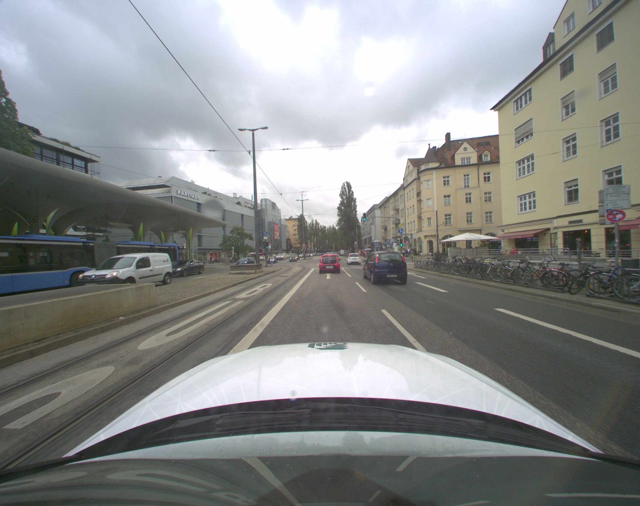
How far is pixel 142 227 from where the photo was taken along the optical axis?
2947cm

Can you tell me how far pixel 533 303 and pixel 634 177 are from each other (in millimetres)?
18254

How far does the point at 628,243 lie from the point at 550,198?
7176mm

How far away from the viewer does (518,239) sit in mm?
25739

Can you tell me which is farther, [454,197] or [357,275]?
[454,197]

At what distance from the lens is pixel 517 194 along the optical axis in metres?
25.7

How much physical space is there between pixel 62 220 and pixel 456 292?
32.4m

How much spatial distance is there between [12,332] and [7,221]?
111ft

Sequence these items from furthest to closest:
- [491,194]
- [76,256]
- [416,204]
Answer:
[416,204] > [491,194] > [76,256]

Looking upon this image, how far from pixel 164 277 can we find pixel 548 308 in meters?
16.1

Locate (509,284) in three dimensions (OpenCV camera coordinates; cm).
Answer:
(793, 139, 1027)

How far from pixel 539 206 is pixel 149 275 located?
3192cm

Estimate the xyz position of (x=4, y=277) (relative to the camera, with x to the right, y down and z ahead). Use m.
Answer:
(-14.41, 1.15, 10.78)

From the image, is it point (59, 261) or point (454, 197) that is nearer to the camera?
point (59, 261)

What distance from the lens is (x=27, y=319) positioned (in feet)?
13.4

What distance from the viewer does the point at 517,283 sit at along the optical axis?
390 inches

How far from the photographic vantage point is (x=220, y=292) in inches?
391

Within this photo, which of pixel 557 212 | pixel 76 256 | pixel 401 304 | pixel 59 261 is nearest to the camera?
pixel 401 304

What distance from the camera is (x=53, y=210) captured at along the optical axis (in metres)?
17.5

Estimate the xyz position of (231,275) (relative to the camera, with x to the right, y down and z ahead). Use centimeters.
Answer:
(-642, 165, 1648)

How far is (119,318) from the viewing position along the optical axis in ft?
18.4

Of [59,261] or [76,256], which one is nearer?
[59,261]

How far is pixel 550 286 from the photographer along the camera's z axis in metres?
8.51
